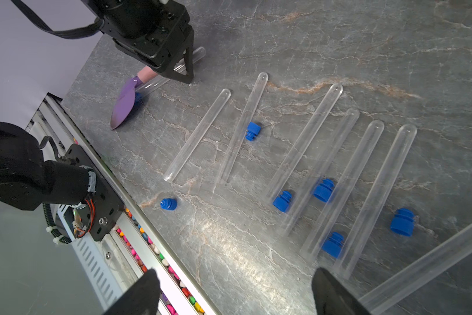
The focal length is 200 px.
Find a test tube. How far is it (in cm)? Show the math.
Position in the image: (325, 221)
Edge pixels: (305, 259), (380, 121)
Apparent span = √((380 − 305)² + (259 − 121)²) = 157 px
Actual span ≈ 15.4 cm
Depth = focal length × actual span ÷ apparent span = 200 × 15.4 ÷ 157 = 19.6 cm
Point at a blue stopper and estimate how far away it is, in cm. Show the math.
Position in the image: (403, 220)
Edge pixels: (399, 234), (406, 209)
Apparent span = √((406 − 399)² + (234 − 209)²) = 26 px
Actual span ≈ 2.3 cm
Depth = focal length × actual span ÷ apparent span = 200 × 2.3 ÷ 26 = 17.7 cm
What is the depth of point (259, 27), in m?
0.293
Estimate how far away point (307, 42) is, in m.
0.259
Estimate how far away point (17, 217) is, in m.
0.422
